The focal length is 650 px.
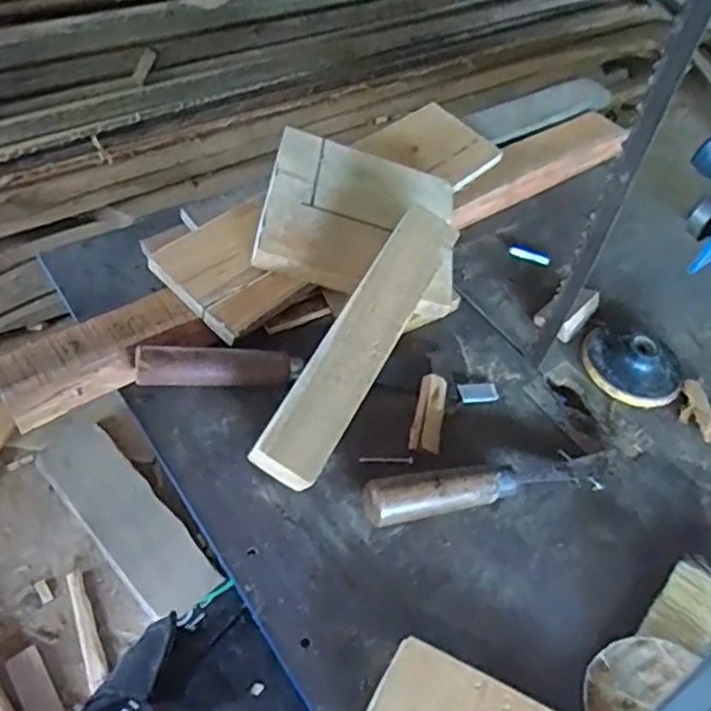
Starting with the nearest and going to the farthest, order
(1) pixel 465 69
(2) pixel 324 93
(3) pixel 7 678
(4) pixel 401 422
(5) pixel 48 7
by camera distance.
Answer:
(4) pixel 401 422 < (3) pixel 7 678 < (5) pixel 48 7 < (2) pixel 324 93 < (1) pixel 465 69

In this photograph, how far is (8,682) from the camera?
1037 mm

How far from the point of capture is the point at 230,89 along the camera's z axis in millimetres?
1496

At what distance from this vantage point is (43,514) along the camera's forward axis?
3.930 feet

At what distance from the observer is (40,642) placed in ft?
3.55

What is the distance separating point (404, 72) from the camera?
1.69m

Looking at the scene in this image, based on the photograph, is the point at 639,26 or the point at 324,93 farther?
the point at 639,26

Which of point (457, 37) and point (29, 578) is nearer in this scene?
point (29, 578)

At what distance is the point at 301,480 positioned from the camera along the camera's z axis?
454 mm

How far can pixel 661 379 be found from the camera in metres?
0.59

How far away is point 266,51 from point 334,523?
4.369 feet

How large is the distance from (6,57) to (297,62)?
2.019 ft

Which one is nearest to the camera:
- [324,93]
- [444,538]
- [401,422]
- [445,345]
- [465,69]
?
[444,538]

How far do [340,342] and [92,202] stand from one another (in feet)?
3.63

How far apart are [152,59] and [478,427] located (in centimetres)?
125.7

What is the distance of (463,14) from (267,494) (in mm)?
1634

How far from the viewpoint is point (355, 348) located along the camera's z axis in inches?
19.26

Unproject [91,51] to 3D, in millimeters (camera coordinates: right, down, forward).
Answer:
(-556, -639, 1378)

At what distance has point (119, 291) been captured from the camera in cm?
60.3

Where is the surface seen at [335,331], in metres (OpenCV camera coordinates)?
(-0.015, -0.018, 0.493)

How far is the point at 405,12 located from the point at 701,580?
1.55 m

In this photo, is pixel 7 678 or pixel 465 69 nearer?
pixel 7 678

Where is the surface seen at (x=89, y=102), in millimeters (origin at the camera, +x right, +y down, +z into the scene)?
(-562, -535, 1385)
